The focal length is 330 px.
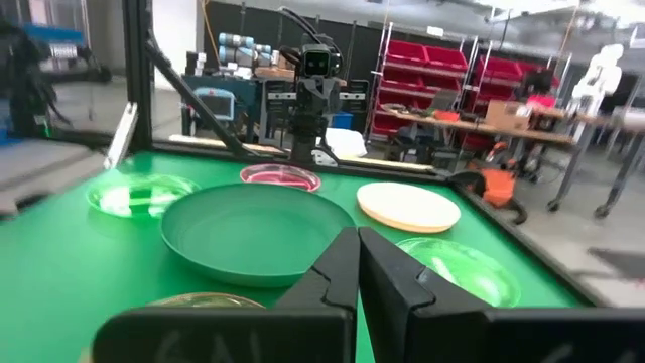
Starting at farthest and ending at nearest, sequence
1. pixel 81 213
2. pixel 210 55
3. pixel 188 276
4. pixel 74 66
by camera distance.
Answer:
pixel 210 55 > pixel 74 66 > pixel 81 213 > pixel 188 276

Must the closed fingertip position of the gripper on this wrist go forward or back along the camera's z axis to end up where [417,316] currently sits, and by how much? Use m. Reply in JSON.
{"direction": "back", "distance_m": 0.053}

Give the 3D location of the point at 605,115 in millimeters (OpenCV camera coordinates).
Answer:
(2497, -602, 2897)

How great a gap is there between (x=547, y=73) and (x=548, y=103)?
39.9 centimetres

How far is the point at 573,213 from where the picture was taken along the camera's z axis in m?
3.054

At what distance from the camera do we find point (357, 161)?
0.792 m

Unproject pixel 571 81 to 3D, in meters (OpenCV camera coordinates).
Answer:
(3.038, -1.253, 4.001)

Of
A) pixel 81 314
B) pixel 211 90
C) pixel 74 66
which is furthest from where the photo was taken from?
pixel 211 90

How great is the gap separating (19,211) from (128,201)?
4.75 inches

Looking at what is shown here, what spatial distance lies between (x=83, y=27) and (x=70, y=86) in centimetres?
390.8

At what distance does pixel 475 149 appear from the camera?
328.0 centimetres

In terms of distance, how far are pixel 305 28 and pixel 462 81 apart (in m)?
3.686

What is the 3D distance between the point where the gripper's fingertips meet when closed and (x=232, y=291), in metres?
0.264

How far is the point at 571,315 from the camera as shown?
35 mm

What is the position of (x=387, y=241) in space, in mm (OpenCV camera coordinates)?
(18, 17, 93)

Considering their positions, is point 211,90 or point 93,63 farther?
point 211,90

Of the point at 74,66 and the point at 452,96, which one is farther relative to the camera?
the point at 452,96

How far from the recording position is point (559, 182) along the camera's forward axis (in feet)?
12.517

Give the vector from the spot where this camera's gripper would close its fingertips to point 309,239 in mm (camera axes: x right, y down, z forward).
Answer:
(-32, 60, 346)

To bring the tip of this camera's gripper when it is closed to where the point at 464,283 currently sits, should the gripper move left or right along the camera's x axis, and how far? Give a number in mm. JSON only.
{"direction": "right", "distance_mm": 163}

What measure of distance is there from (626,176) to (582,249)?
1293 millimetres

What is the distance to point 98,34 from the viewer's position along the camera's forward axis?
3832 mm

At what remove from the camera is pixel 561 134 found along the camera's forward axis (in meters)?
2.999

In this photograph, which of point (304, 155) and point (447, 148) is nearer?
point (304, 155)

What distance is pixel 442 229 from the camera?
52.4 centimetres

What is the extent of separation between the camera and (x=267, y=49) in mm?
2965

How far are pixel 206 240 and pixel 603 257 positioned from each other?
2857 millimetres
